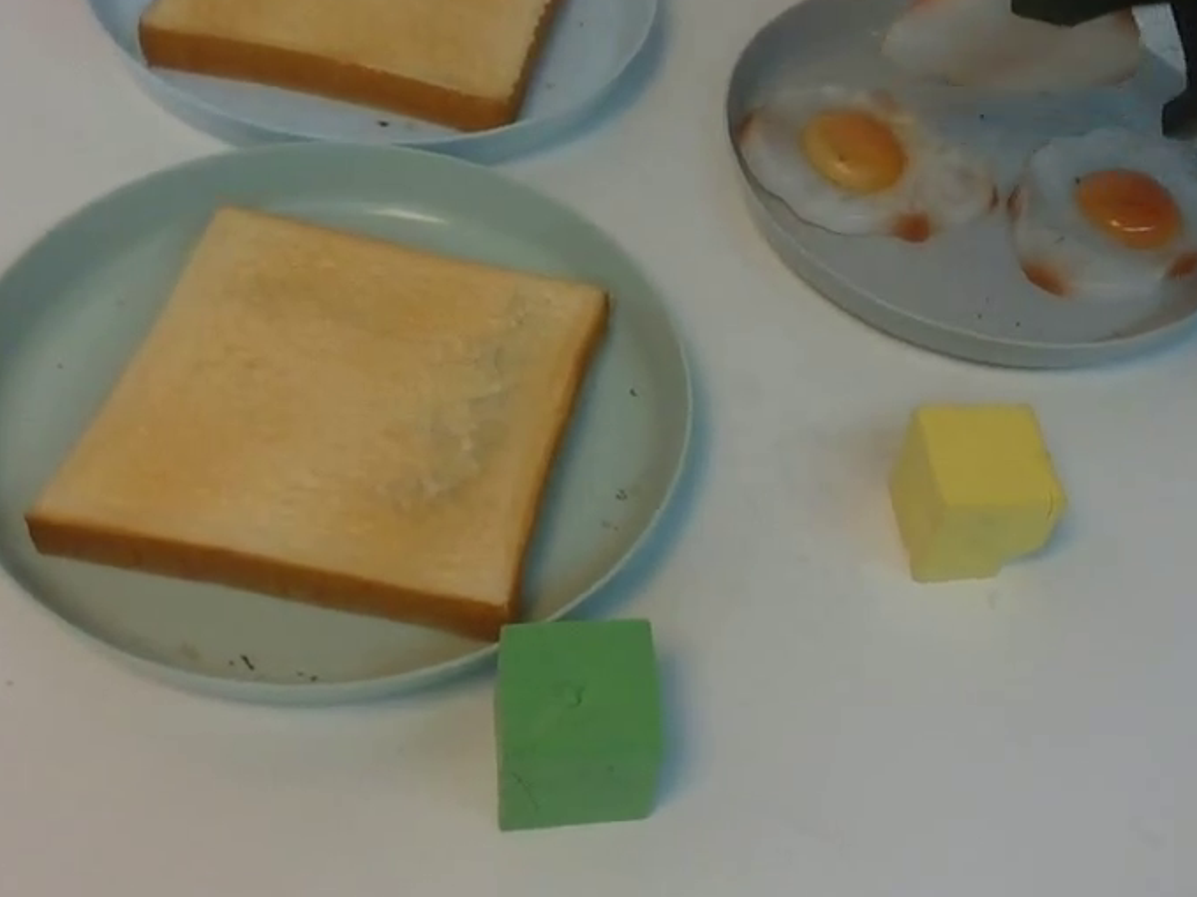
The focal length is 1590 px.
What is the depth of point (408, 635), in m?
0.383
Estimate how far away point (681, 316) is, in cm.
48.6
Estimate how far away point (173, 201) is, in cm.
45.7
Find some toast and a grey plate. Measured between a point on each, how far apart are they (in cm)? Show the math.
Toast: pixel (309, 462), depth ≈ 38.4 cm
Grey plate: pixel (231, 642), depth ≈ 37.8 cm
Gap across the image ≈ 4.5 cm
Depth gap = 38.4 − 37.8 = 0.6 cm
Total distance = √(gap across the image² + depth gap²) = √(4.5² + 0.6²) = 4.5 cm
